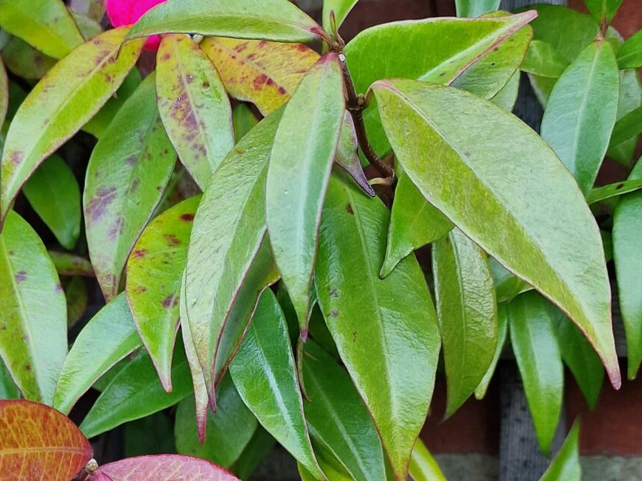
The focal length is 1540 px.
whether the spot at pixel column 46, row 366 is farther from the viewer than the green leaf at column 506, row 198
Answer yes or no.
yes
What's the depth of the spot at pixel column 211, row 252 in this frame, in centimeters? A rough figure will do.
The camera is 40cm from the spot at pixel column 211, row 252.
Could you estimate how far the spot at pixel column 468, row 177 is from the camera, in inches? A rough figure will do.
The spot at pixel column 468, row 177 sits about 15in away.
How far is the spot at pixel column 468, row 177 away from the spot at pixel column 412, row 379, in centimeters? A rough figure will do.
Best guess: 8cm.
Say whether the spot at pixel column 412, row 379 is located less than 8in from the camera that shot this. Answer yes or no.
no
